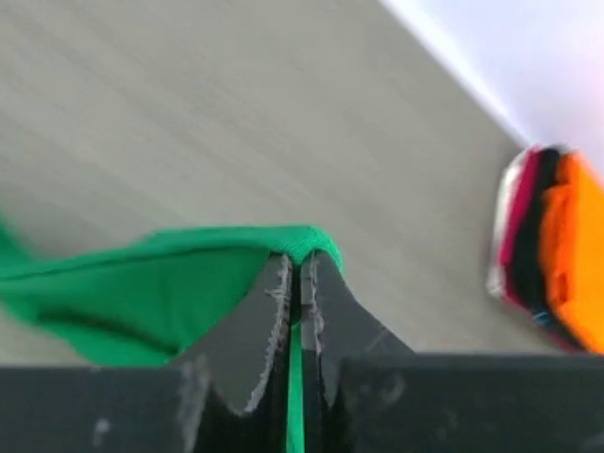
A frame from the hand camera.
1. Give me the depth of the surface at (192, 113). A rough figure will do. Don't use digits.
Fifty-five centimetres
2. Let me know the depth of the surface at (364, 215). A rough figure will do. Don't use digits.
Sixty-eight centimetres
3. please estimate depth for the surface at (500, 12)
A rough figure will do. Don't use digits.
Seventy-five centimetres
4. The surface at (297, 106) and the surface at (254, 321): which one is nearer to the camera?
The surface at (254, 321)
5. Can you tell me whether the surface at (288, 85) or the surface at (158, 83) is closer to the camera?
The surface at (158, 83)
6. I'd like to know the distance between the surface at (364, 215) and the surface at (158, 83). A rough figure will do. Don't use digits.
Twenty-six centimetres
